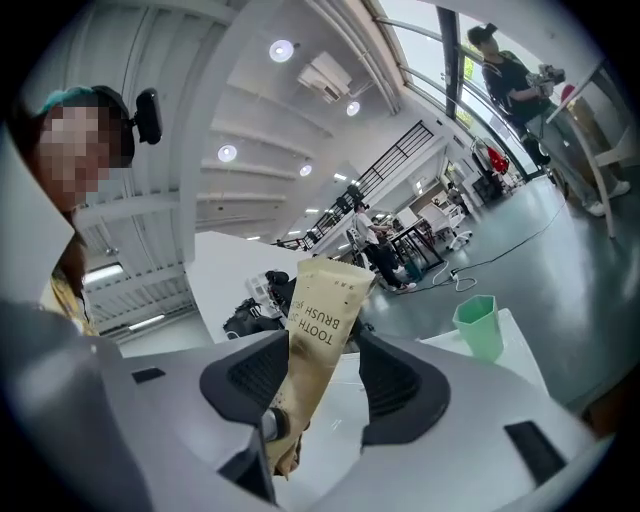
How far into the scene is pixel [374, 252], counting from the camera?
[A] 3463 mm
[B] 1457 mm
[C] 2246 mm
C

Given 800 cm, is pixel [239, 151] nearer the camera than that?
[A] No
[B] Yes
B

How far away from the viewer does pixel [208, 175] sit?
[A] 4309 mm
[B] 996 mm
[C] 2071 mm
A

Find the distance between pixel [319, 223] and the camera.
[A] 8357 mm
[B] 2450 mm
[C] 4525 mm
A

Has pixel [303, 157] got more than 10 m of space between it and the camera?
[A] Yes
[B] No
B

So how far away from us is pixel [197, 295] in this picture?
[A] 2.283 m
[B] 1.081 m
A

